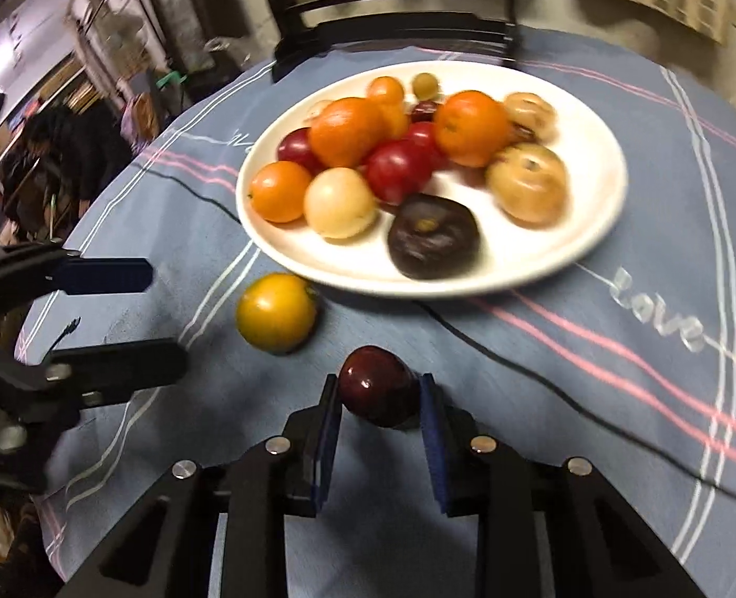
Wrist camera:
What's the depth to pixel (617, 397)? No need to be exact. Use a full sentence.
From where the picture was taken, pixel (617, 397) is about 0.11 m away.
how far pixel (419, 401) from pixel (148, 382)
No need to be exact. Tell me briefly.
As the crow flies, pixel (419, 401) to pixel (148, 382) is 0.10 m.
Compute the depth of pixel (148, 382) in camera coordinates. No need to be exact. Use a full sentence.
The estimated depth of pixel (148, 382) from the camera is 0.09 m.
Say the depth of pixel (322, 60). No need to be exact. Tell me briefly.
The camera depth at pixel (322, 60) is 0.38 m.
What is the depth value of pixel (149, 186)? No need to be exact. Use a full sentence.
Relative to the camera, pixel (149, 186) sits at a depth of 0.31 m.
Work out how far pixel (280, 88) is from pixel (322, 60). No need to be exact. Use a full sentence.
The actual distance between pixel (280, 88) and pixel (322, 60) is close to 0.08 m.
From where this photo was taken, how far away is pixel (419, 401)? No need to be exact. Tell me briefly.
Pixel (419, 401) is at a depth of 0.11 m.
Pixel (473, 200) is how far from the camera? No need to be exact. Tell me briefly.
From the lens, pixel (473, 200) is about 0.17 m away.
